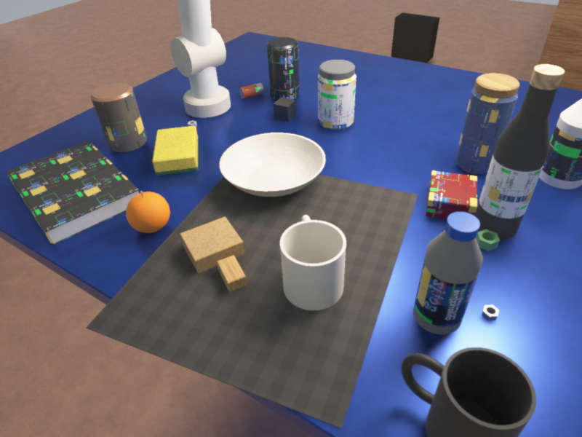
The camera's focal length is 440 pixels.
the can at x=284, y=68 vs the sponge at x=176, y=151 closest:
the sponge
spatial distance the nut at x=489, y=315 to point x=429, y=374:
10.7 centimeters
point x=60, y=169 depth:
74.8 centimeters
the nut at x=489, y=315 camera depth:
50.6 centimeters
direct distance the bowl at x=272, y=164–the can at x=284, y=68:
26.1 centimeters
